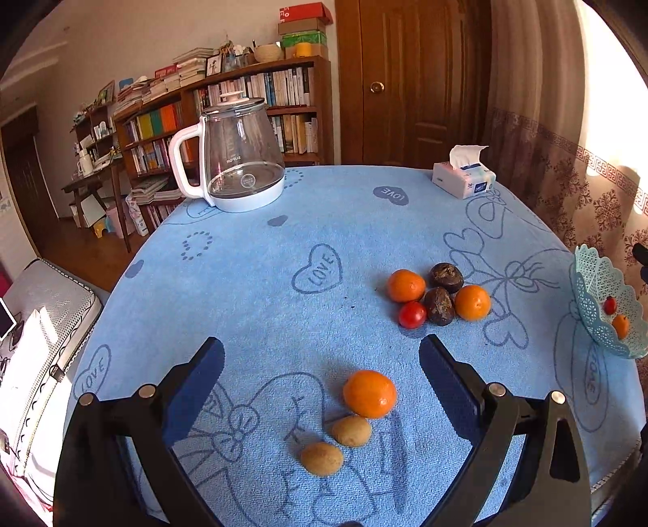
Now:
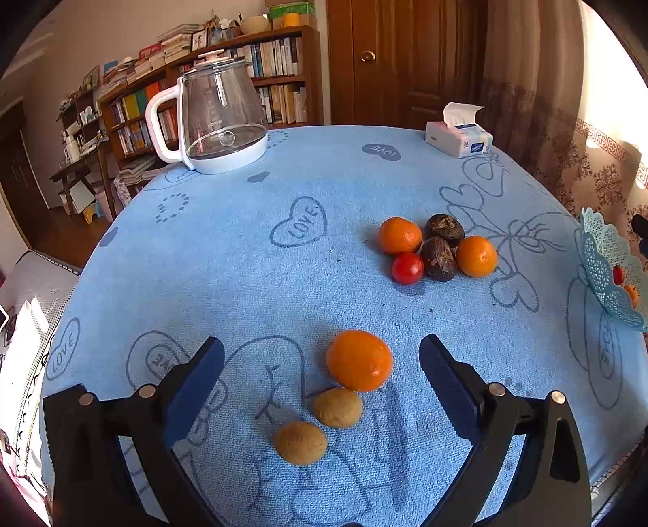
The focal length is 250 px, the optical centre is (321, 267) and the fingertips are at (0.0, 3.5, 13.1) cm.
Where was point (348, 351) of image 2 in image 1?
[360, 385]
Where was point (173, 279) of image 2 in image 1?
[202, 317]
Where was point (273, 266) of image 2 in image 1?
[296, 311]
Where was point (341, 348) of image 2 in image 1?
[354, 383]
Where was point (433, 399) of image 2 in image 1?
[430, 422]
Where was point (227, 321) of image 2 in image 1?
[256, 358]
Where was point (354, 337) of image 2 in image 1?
[365, 374]
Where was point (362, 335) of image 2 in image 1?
[371, 372]
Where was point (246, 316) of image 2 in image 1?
[274, 354]
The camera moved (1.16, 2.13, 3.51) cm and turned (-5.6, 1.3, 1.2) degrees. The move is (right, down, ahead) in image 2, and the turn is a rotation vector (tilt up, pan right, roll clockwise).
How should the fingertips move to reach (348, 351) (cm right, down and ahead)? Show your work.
Same point in image 1: (360, 385)
Lens distortion: small
Corrected for the turn = (360, 385) rotated by (5.6, -1.3, -1.2) degrees = (355, 355)
Disparity in x = 355 - 348 = 7 px, too small to triangulate
Estimated depth ≈ 13.8 cm
Right of the camera ≈ 1.6 cm
Down from the camera ≈ 4.9 cm
From the fingertips = (right, down, depth) - fingertips = (1.6, 4.9, 13.8) - (0.0, 3.5, 13.1) = (1.6, 1.4, 0.7) cm
Would the fingertips close on that exact spot? maybe
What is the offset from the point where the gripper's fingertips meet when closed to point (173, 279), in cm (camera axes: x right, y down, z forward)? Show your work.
Same point in image 1: (202, 317)
Lens distortion: too large to triangulate
Estimated depth ≈ 21.3 cm
Right of the camera ≈ -14.5 cm
Down from the camera ≈ 1.2 cm
From the fingertips = (right, down, depth) - fingertips = (-14.5, 1.2, 21.3) - (0.0, 3.5, 13.1) = (-14.5, -2.3, 8.2) cm
Would the fingertips close on that exact spot? no
